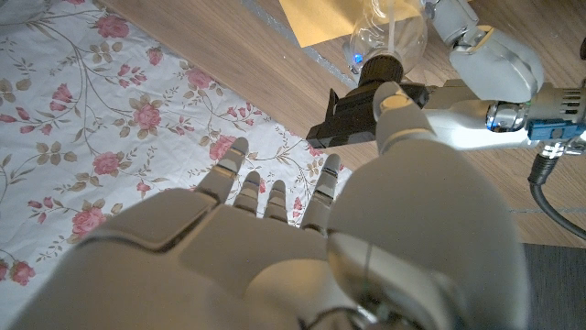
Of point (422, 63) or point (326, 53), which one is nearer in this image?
point (422, 63)

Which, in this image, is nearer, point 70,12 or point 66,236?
point 66,236

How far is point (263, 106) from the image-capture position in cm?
56.8

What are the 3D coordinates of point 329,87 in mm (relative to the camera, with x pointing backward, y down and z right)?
(-416, -160, 66)

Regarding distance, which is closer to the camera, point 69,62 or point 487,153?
point 487,153

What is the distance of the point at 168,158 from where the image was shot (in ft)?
1.612

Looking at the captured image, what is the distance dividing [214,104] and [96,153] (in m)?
0.273

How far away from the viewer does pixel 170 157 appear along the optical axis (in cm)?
49.4

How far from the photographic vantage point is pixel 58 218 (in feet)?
1.325

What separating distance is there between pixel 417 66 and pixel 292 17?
0.678 feet

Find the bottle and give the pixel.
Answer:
(389, 37)

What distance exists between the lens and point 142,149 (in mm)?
476

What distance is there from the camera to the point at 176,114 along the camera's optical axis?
0.514 meters

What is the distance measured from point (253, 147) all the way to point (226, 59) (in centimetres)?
20.8

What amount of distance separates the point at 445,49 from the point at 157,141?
0.584 meters

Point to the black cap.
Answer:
(361, 109)

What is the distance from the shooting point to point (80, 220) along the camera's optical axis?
1.361 feet

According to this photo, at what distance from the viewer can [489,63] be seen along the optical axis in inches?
6.40

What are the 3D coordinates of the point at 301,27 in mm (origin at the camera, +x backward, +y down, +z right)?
(-331, -217, 8)
